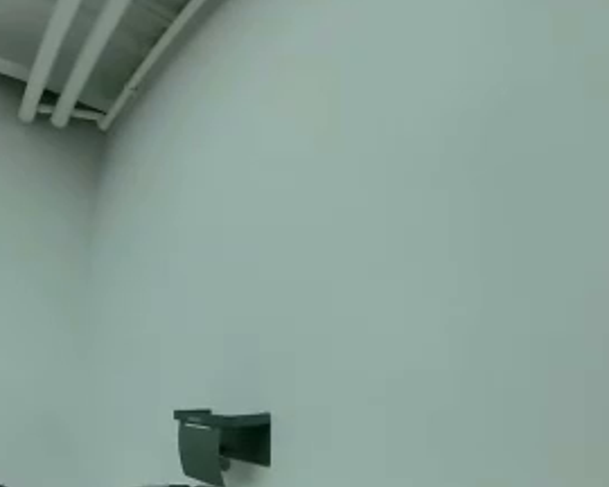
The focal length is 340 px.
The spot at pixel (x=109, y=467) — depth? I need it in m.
0.87 m
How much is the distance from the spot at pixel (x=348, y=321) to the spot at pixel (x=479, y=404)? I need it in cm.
23 cm
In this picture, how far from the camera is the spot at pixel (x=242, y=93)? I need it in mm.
969 mm
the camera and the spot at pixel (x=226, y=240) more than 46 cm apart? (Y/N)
Y
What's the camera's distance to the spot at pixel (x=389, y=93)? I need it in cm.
66 cm
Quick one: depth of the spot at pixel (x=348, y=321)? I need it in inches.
22 in
